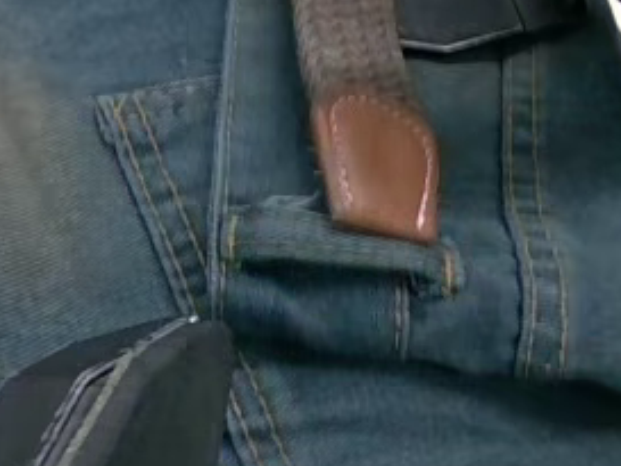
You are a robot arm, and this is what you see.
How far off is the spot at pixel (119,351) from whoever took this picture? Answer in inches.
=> It's 3.3 in away.
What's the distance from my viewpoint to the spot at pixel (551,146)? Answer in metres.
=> Close to 0.240 m.
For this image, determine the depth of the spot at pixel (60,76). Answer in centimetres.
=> It's roughly 24.8 cm from the lens.
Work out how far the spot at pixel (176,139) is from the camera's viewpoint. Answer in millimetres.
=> About 236 mm.
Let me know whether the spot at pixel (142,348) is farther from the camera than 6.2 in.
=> no
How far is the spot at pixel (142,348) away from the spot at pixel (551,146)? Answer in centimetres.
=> Roughly 18.0 cm in a straight line.
